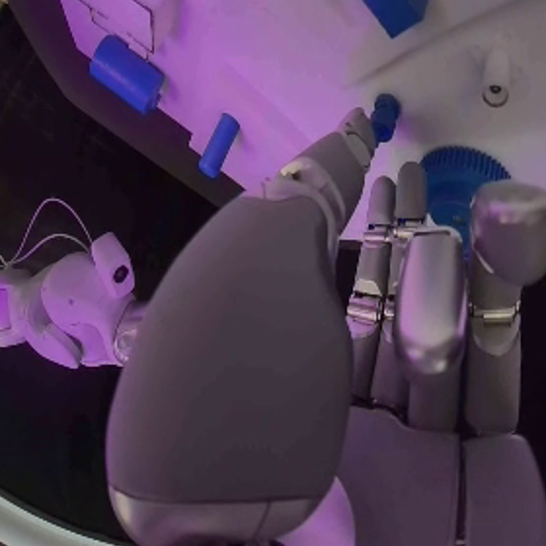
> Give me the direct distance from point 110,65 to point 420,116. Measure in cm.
Approximately 21.8 centimetres.
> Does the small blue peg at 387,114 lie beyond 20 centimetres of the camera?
No.
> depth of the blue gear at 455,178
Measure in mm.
Approximately 110 millimetres.
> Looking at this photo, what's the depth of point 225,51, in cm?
Approximately 13.7 centimetres.
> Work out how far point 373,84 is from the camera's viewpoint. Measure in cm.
Approximately 10.4 centimetres.
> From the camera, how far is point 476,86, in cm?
Approximately 7.1 centimetres.
